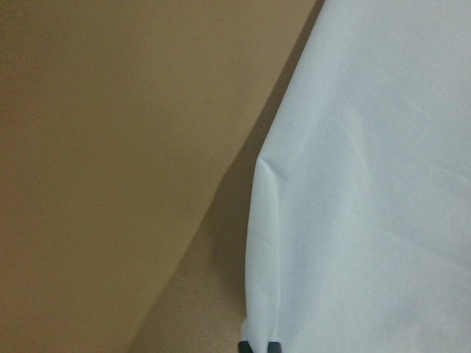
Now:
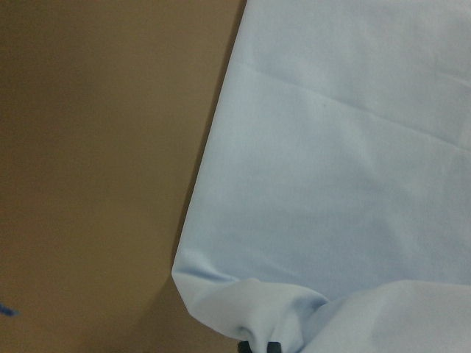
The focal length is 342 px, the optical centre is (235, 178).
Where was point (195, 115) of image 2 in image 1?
out of view
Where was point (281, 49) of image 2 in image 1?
out of view
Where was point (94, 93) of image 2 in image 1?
out of view
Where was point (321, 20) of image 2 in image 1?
out of view
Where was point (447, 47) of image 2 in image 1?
out of view
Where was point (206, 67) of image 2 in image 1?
out of view
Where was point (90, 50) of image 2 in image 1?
out of view
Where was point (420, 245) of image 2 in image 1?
out of view
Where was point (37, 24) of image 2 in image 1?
out of view
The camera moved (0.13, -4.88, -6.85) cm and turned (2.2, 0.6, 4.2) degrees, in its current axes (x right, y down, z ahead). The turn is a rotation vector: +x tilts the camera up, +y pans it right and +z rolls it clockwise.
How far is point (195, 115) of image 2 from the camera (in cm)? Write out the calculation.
Match in image 1: out of view, so can't triangulate
Estimated depth ≈ 27.6 cm
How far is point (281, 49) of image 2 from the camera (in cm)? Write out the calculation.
Match in image 1: out of view, so can't triangulate
Estimated depth ≈ 29.2 cm
